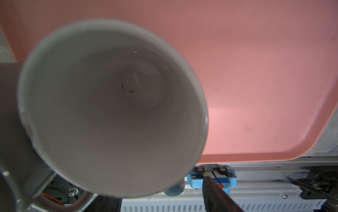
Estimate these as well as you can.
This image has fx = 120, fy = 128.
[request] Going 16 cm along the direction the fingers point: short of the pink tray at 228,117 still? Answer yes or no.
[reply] no
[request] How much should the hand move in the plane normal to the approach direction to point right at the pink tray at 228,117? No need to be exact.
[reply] 9 cm to the right / 0 cm up
